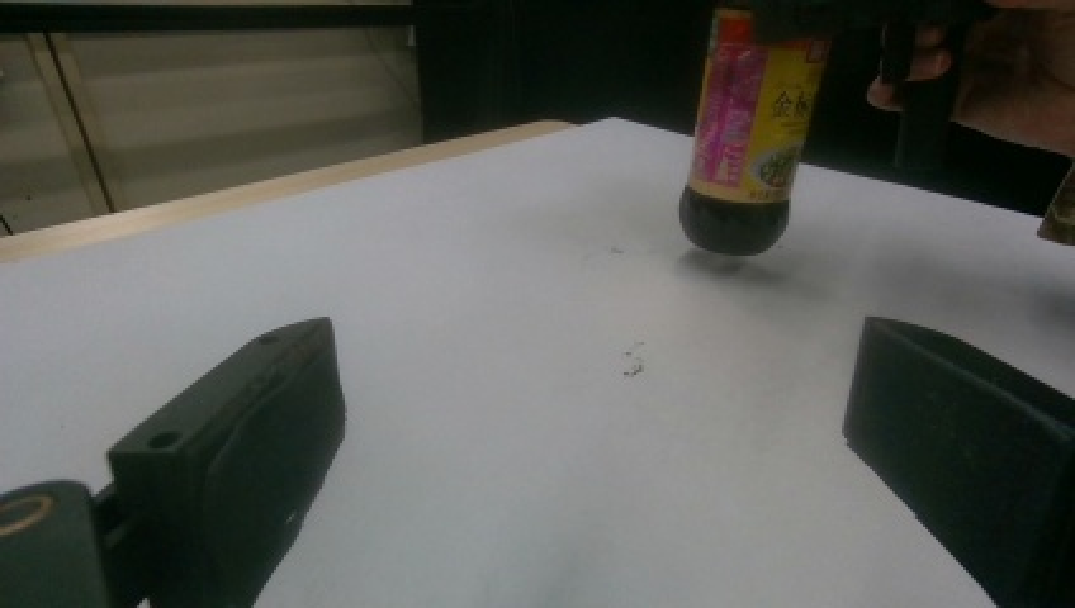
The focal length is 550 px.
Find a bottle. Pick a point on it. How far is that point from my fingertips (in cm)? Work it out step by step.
Where the fingertips would meet: at (587, 335), depth ≈ 11.2 cm
Bottle: at (764, 77), depth ≈ 28.2 cm
Ahead = object depth − fingertip depth = 28.2 − 11.2 = 17.0 cm
Right of the fingertips ≈ 10.8 cm
Down from the fingertips ≈ -12.3 cm
Straight-line distance = √(ahead² + right² + down²) = √(17.0² + 10.8² + (-12.3)²) = 23.6 cm
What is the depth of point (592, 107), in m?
1.095
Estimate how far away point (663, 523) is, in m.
0.190
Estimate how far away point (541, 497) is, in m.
0.197
